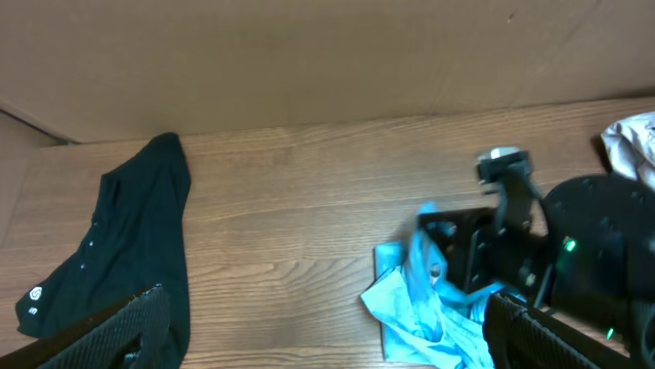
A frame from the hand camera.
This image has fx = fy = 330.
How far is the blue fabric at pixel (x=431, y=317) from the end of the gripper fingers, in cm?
approx. 38.4 centimetres

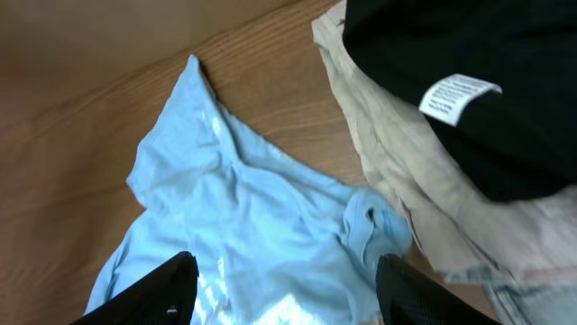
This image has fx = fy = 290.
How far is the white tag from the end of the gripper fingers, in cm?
approx. 12.9 centimetres

